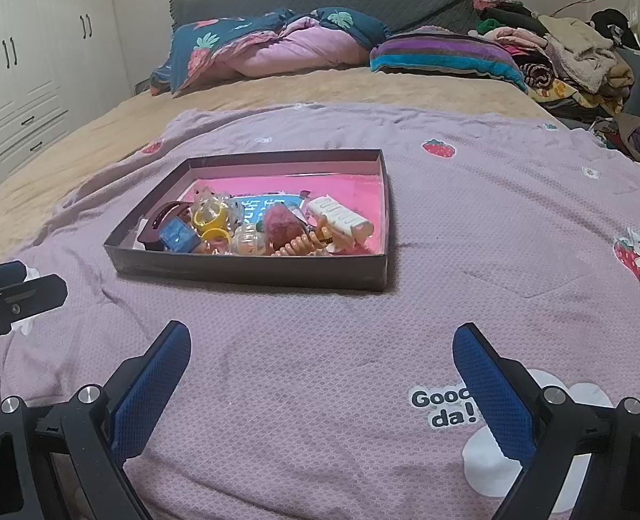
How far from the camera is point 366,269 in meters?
0.271

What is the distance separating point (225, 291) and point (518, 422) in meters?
0.274

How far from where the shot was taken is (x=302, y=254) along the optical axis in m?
0.291

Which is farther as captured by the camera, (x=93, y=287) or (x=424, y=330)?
(x=93, y=287)

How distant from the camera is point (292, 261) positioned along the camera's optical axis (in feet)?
0.896

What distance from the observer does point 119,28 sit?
6.333ft

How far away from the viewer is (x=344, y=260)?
10.50 inches

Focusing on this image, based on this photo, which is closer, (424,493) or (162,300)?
(424,493)

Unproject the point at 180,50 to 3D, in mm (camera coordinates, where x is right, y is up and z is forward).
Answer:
(-648, 944, 1164)

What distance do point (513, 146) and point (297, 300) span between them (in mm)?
480

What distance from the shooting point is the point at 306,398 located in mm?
215

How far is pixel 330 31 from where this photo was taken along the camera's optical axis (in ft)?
3.734

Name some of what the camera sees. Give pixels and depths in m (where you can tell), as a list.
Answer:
- white wardrobe (6, 45)
- blue cube (176, 235): 0.303 m
- pink pompom (282, 224): 0.292 m
- white comb (343, 214): 0.307 m
- shallow dark box (245, 275): 0.294 m

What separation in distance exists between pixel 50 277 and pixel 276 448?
173 mm

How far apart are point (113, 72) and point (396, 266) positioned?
10.013 feet

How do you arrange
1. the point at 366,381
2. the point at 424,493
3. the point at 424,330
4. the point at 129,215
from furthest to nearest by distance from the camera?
the point at 129,215, the point at 424,330, the point at 366,381, the point at 424,493

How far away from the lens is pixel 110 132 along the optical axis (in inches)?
36.92

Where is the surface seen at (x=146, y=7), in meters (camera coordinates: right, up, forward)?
(-1.471, 2.065, 1.807)
